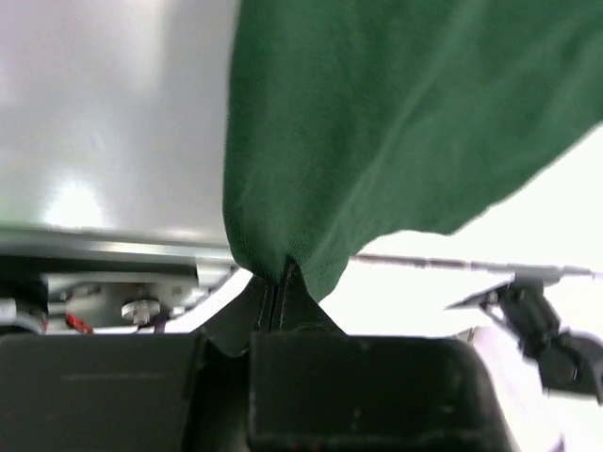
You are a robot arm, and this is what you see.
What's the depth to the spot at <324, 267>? 7.9 inches
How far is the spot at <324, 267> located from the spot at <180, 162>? 4.1 inches
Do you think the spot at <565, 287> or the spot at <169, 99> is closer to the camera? the spot at <169, 99>
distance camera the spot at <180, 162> 5.0 inches
